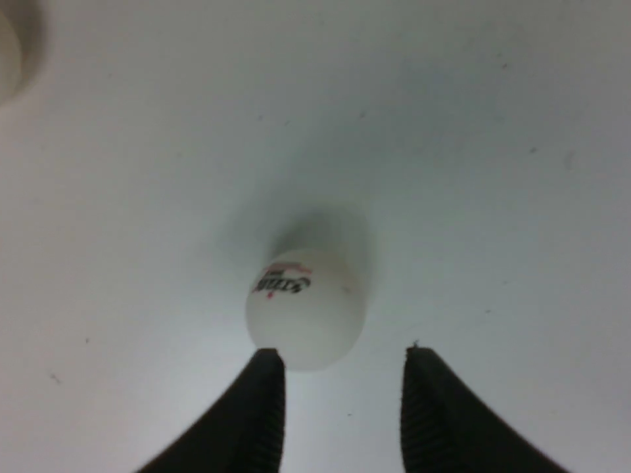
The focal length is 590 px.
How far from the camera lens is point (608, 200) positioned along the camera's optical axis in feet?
0.686

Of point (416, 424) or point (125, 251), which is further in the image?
point (125, 251)

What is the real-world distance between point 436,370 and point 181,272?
134 mm

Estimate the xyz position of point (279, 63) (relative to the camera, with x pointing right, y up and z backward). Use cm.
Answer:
(-1.2, 6.0, -20.8)

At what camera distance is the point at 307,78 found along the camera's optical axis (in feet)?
0.684

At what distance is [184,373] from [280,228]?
0.211 ft

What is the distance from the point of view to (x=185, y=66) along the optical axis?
0.687 ft

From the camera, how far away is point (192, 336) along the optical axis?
218mm

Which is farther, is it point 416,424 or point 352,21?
point 352,21

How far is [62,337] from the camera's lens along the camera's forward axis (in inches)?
8.66

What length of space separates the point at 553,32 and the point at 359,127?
74 millimetres

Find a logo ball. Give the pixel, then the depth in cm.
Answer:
[305,309], 17.9 cm

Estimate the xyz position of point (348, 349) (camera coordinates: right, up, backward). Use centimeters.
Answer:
(1.0, -3.6, -18.8)

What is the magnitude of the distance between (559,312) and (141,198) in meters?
0.156

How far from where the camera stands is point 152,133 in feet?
0.696

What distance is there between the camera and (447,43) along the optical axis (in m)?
0.206

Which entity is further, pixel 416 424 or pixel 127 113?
pixel 127 113

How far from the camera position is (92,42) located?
210 mm
